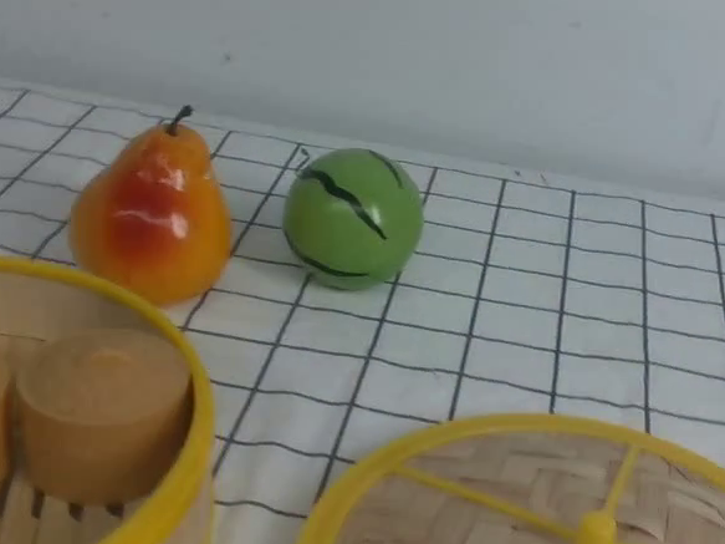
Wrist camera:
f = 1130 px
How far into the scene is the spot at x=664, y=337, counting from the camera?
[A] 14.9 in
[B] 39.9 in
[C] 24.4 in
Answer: C
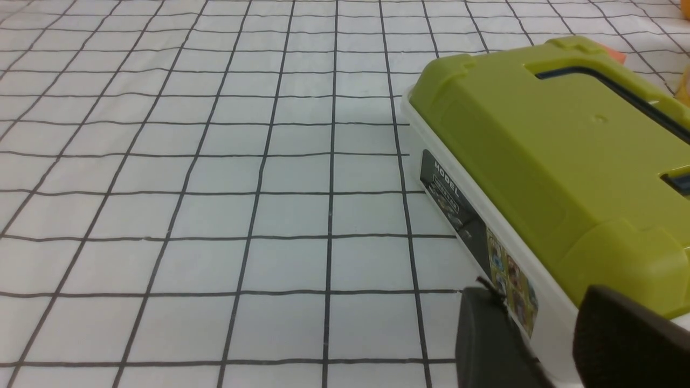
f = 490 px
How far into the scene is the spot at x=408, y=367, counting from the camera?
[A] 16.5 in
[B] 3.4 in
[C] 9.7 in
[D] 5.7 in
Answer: C
